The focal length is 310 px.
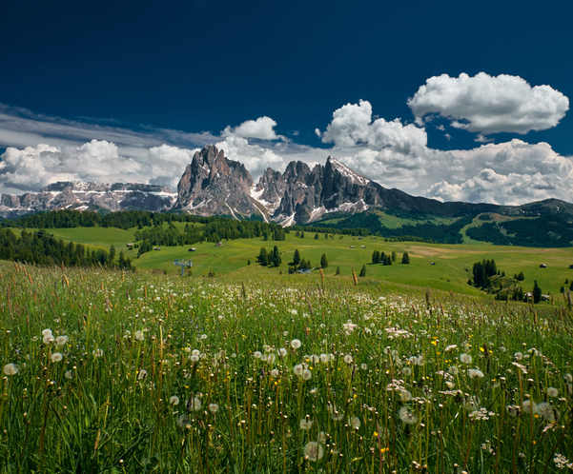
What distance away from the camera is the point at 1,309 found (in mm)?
7051

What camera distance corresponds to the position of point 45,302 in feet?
26.4

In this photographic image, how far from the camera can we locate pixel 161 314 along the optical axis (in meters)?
8.14

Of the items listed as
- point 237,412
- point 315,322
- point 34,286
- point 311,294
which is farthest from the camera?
point 311,294

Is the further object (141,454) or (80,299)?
(80,299)

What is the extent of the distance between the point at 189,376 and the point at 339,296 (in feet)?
32.3

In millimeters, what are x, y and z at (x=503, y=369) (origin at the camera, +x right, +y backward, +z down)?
(3723, -5230, 2278)

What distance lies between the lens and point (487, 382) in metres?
4.43

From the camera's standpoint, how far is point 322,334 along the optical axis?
22.5ft

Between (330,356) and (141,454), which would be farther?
(330,356)

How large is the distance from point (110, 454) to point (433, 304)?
10.9 m

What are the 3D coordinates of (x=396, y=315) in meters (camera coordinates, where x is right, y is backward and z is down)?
(3.53, -9.83, 2.53)

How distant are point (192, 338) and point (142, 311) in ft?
7.45

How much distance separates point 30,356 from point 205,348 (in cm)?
240

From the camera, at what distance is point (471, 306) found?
13.5 m

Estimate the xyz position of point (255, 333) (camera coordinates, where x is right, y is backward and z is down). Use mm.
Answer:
(-707, -6867, 2176)

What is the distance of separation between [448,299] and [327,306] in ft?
38.2

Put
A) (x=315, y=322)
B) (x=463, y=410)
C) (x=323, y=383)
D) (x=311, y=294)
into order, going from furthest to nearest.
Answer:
(x=311, y=294)
(x=315, y=322)
(x=323, y=383)
(x=463, y=410)

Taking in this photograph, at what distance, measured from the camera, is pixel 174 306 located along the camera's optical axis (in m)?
9.54

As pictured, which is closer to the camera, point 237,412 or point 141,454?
point 141,454

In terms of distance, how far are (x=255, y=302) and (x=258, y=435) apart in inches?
327

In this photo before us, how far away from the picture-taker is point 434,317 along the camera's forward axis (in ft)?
29.6

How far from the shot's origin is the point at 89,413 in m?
3.11
